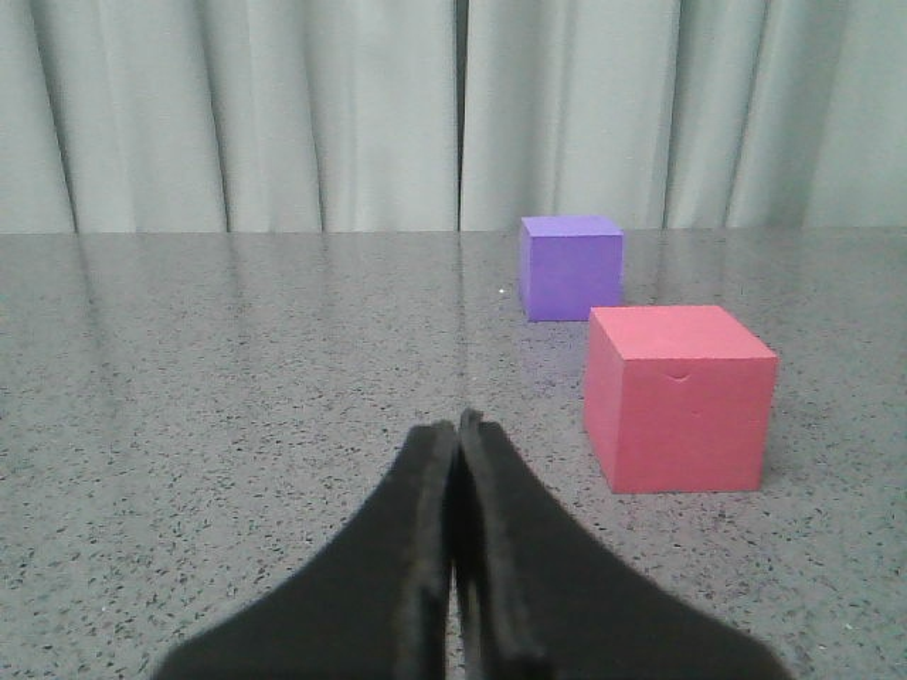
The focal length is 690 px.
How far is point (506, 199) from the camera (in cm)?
71.9
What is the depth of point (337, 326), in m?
0.47
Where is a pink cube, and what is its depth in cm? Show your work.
Position in the image: (678, 376)
Endpoints: (584, 399), (770, 399)
Size in the image = 770 − 584 = 186 px
Physical size ≈ 7.9 cm
Distance = focal length × physical size / size in the image = 690 × 7.9 / 186 = 29.3 cm
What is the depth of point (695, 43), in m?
0.67
